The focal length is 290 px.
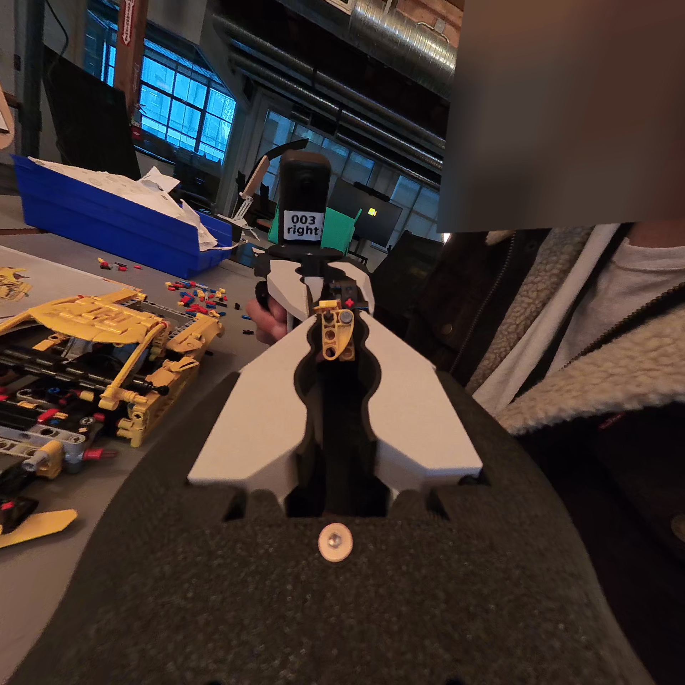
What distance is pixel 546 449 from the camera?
0.19 m

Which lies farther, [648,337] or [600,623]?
[648,337]

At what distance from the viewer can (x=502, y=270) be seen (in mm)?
259

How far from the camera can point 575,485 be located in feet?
0.57

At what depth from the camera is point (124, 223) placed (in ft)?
1.60

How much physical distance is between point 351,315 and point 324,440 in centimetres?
18.2

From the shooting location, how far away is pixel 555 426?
0.19 metres

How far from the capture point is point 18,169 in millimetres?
447

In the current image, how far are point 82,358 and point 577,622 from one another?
0.29 m

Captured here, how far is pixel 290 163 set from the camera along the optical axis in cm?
24.4

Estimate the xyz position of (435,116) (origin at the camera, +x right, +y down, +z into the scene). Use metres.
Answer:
(1.393, -3.383, 4.308)

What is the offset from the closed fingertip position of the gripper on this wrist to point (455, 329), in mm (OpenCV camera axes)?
(121, 0, 157)

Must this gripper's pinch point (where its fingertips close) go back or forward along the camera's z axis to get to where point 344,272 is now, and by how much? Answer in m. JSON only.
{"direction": "forward", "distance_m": 0.076}

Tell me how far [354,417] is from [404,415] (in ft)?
0.80

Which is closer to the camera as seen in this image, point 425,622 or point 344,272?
point 425,622

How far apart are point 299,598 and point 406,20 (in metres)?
4.07

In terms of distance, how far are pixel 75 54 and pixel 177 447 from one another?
21.927 ft

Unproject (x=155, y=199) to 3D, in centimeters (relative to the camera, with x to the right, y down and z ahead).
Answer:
(-36.0, -27.5, 55.3)

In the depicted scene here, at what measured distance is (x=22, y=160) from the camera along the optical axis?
0.44 metres

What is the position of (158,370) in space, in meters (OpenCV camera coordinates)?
(-0.147, 0.022, 0.229)

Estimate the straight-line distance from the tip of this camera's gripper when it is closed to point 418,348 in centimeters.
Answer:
23.4

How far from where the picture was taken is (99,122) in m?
1.14

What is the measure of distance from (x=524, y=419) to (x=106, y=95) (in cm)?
184.3

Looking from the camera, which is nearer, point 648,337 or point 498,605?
point 498,605

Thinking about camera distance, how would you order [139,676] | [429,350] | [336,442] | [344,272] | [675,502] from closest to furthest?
[139,676]
[675,502]
[344,272]
[336,442]
[429,350]

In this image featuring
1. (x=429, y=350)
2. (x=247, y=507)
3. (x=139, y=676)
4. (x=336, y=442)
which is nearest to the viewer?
(x=139, y=676)

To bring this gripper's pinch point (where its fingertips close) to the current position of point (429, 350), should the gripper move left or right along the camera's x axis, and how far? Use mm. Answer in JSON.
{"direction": "right", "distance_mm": 105}
